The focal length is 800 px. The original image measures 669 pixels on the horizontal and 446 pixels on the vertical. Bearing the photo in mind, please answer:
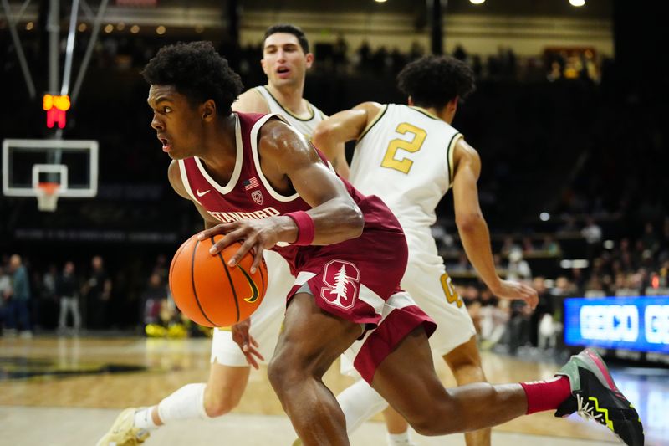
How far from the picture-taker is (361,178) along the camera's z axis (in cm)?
396

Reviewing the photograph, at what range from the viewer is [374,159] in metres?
3.93

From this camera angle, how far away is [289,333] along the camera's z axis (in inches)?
104

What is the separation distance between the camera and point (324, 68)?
2264 centimetres

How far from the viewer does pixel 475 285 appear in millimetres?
15531

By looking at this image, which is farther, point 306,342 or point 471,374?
point 471,374

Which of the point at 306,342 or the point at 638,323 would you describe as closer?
the point at 306,342

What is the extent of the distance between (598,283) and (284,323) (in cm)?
965

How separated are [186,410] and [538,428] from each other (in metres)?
2.50

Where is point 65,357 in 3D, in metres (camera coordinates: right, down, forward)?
(-3.60, 1.80, 10.66)

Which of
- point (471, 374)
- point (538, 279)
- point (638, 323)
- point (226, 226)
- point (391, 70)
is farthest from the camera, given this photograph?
point (391, 70)

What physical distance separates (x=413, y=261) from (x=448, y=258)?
44.4 feet

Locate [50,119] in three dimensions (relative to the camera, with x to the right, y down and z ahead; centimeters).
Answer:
(-451, -165, 1266)

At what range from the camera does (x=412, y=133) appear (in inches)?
156

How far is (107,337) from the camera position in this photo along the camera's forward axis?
1622cm

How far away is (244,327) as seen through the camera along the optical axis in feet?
11.3

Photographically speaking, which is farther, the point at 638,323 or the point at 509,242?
the point at 509,242

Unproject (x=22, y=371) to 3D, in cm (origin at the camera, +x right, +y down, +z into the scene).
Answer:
(-336, 160, 859)

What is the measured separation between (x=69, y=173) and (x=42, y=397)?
9.18m

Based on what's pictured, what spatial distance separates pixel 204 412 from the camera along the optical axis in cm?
381

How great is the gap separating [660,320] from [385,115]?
5.38m

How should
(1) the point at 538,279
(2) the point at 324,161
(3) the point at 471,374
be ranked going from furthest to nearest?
(1) the point at 538,279, (3) the point at 471,374, (2) the point at 324,161

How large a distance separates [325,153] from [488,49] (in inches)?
882
